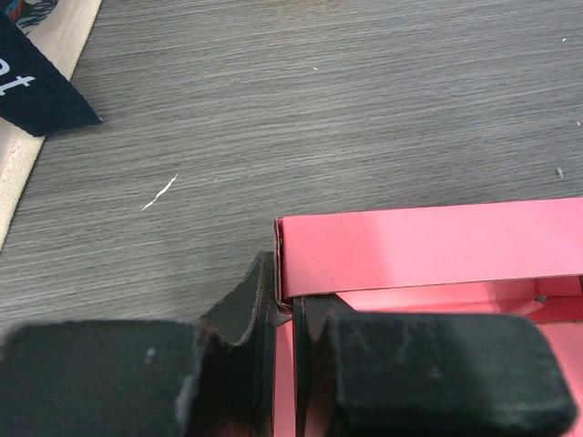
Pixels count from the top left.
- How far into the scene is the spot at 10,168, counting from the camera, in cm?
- Close to 18.1 centimetres.
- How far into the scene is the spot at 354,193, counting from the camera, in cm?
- Close to 18.8 centimetres.
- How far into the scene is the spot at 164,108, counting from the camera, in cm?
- Close to 19.9 centimetres.
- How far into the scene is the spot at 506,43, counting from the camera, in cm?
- Close to 21.5 centimetres.
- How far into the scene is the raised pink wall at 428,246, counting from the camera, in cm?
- Close to 9.9 centimetres.
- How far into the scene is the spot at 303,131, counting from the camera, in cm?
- Close to 19.7 centimetres.
